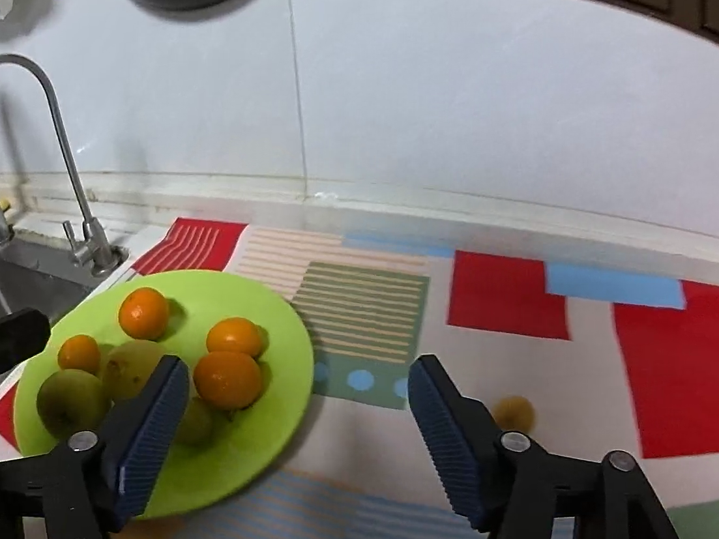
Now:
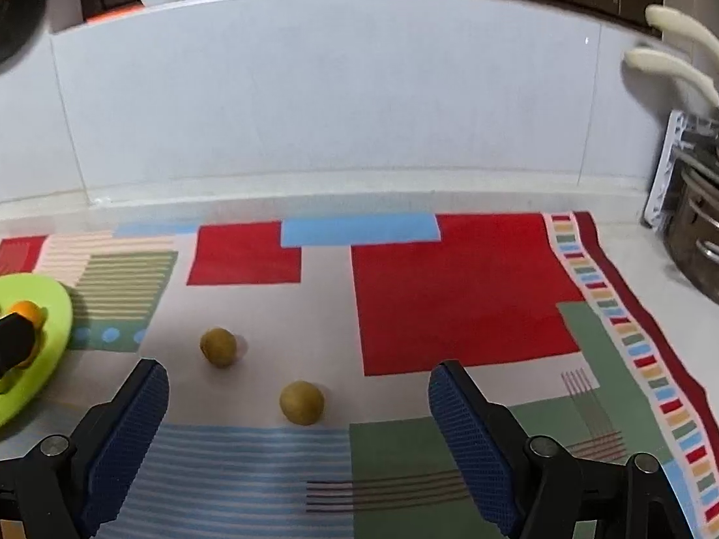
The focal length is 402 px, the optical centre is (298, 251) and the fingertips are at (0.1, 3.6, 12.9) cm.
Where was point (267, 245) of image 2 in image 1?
[531, 288]
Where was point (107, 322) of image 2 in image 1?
[351, 361]
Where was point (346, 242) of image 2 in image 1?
[607, 298]
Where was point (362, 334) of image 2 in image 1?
[635, 409]
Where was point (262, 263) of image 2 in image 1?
[528, 310]
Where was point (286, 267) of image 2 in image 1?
[554, 319]
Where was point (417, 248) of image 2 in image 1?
[669, 316]
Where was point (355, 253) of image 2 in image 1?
[617, 313]
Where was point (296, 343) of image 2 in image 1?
[576, 412]
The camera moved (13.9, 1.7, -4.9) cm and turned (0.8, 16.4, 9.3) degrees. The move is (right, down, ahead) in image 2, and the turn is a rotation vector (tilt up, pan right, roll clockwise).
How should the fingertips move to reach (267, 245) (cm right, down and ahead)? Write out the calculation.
In image 1: (531, 288)
Lens distortion: too large to triangulate
Depth ≈ 39.1 cm
Right of the camera = (x − centre x) × depth ÷ focal length = (267 − 298) × 39.1 ÷ 402 = -3.0 cm
Down from the camera = (y − centre y) × depth ÷ focal length = (245 − 251) × 39.1 ÷ 402 = -0.6 cm
Offset = (right, down, depth) − fingertips = (-3.0, -0.6, 39.1) − (0.1, 3.6, 12.9) = (-3.1, -4.2, 26.2) cm
Is that point where the fingertips would close? no
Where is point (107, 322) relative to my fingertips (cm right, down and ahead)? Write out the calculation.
In image 1: (351, 361)
Lens distortion: too large to triangulate
Depth ≈ 32.2 cm
Right of the camera ≈ -16.9 cm
Down from the camera ≈ 6.3 cm
Offset = (right, down, depth) − fingertips = (-16.9, 6.3, 32.2) − (0.1, 3.6, 12.9) = (-17.0, 2.7, 19.3) cm
Is that point where the fingertips would close? no
